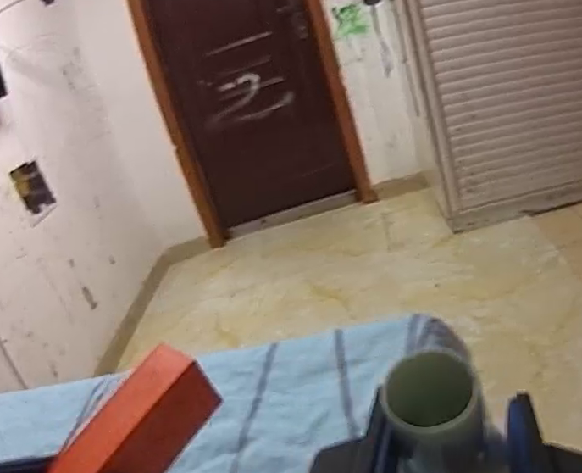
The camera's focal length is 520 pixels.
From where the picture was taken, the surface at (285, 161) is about 8.7 ft away.
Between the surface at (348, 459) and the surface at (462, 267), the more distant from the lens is the surface at (462, 267).
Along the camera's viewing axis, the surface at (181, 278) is 8.5 ft out.
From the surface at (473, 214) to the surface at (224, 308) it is 3.6 ft.
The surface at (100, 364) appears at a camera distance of 6.4 ft.
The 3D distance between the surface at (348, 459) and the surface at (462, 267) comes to 5.8 ft.
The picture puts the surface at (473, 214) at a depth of 6.5 ft.
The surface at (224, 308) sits 7.0 ft from the camera.
